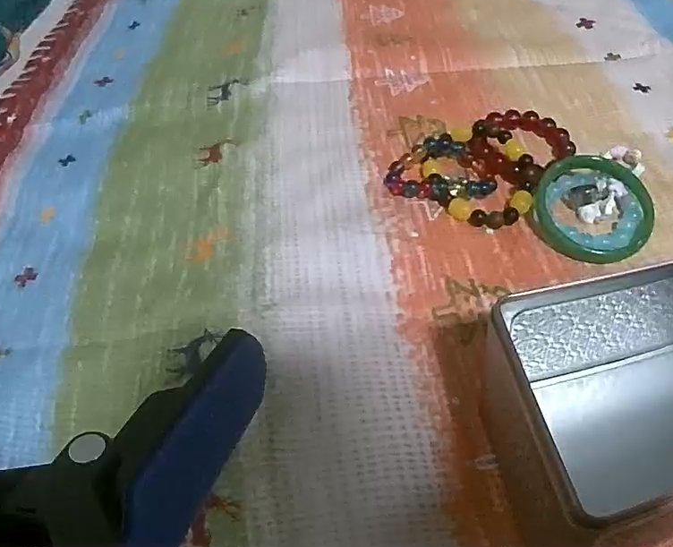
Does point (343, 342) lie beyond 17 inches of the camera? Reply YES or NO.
NO
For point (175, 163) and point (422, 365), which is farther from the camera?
Point (175, 163)
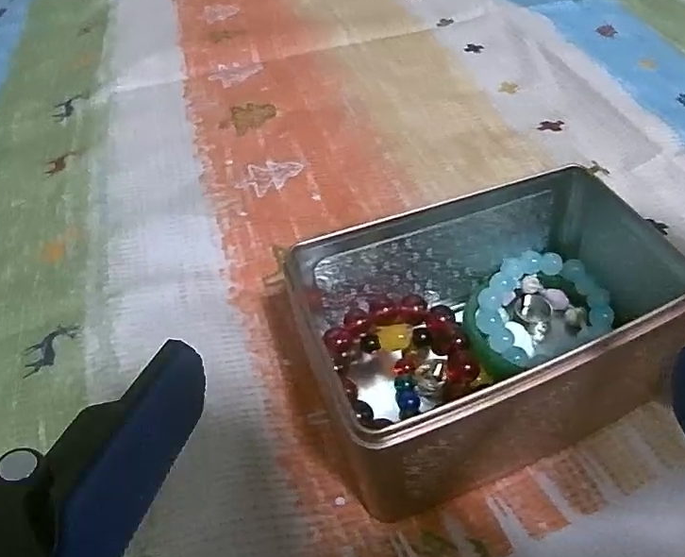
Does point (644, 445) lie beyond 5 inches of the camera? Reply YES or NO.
YES
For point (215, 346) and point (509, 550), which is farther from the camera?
Point (215, 346)
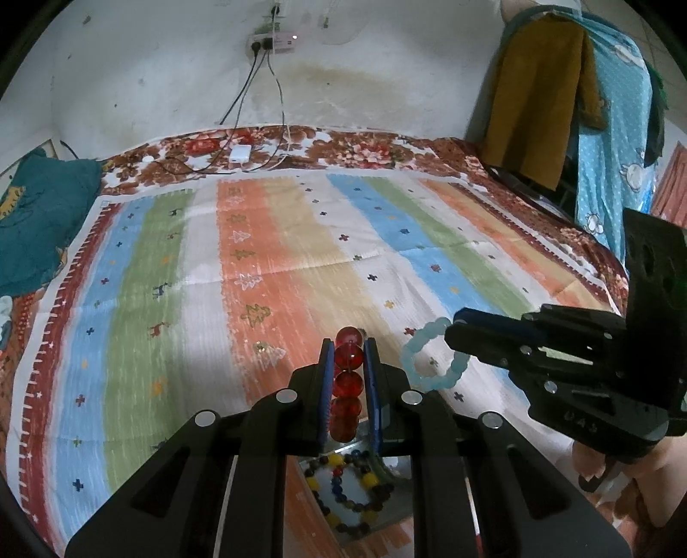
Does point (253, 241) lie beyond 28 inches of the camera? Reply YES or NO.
NO
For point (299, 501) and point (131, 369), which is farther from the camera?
Point (131, 369)
